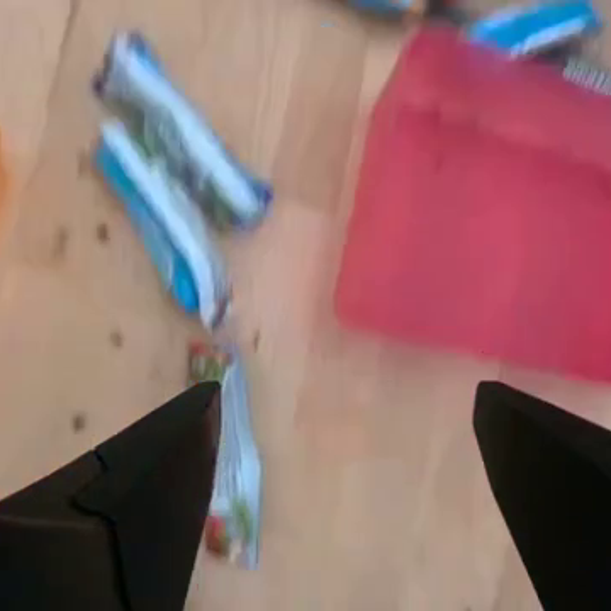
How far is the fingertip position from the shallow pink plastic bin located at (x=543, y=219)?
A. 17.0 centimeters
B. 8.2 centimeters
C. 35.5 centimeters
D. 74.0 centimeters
C. 35.5 centimeters
